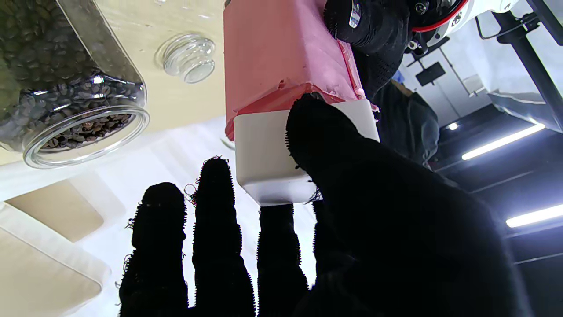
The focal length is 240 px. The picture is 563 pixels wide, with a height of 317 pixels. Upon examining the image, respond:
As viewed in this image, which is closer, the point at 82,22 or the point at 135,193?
the point at 82,22

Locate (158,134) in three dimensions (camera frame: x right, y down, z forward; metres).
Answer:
(-0.346, -0.069, 0.698)

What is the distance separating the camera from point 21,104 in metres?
0.154

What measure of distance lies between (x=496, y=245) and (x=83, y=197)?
1.957 ft

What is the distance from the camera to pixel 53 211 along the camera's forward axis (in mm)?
419

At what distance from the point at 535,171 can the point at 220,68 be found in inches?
156.78

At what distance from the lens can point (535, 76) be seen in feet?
2.143

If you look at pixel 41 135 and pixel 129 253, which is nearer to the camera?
pixel 41 135

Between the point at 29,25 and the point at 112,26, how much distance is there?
146 millimetres

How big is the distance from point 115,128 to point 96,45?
0.074m

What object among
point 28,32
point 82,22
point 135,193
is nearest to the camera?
point 28,32

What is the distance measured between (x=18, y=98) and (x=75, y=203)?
0.388 m

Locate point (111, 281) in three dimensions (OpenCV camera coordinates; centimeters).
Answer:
(-29.1, 21.6, 41.7)

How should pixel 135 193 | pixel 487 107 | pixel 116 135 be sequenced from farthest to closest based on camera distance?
pixel 487 107, pixel 135 193, pixel 116 135

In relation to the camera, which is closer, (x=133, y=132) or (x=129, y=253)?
(x=133, y=132)

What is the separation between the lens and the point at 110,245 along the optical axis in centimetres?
44.8

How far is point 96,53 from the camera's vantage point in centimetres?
18.5

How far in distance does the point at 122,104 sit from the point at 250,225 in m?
0.617

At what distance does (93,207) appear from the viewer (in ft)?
1.534

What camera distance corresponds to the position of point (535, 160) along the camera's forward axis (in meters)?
2.843

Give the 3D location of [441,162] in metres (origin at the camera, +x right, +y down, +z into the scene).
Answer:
(2.769, 0.069, 4.037)

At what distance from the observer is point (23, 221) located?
383 mm

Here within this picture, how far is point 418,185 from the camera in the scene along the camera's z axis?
0.168 feet
